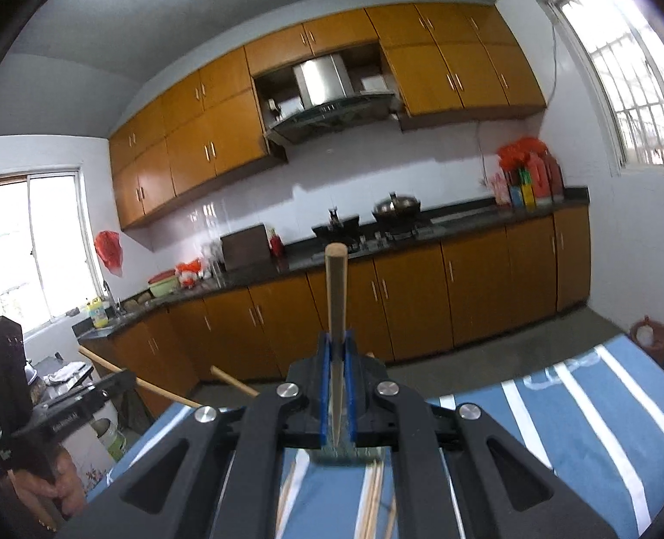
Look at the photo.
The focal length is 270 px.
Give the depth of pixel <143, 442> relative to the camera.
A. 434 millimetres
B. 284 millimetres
A.
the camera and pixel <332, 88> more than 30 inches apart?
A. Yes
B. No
A.
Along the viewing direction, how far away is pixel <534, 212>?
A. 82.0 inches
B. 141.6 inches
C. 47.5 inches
C.
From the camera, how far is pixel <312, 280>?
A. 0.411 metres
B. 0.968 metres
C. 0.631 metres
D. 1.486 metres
D.
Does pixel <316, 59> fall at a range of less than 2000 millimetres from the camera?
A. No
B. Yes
B.
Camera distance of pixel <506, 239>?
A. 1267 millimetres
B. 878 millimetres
A.
